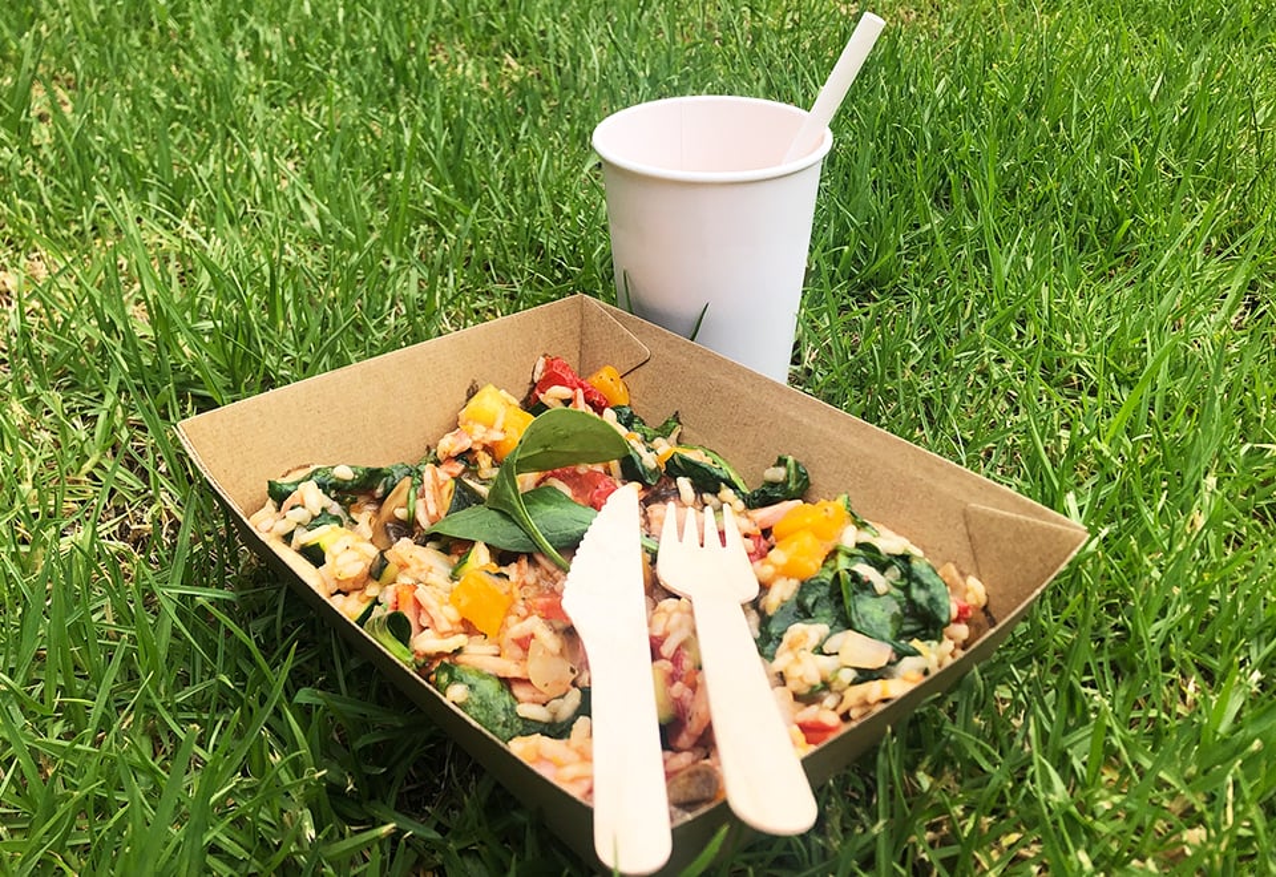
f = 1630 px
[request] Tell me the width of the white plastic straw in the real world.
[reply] 0.7 cm
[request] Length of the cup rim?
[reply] 8.0 cm
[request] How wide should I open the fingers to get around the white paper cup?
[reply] 7.5 cm
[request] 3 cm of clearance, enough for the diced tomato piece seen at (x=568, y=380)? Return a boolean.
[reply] true
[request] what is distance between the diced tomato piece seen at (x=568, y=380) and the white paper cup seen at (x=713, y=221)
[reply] 7.5 cm
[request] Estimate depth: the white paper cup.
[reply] 54.7 cm
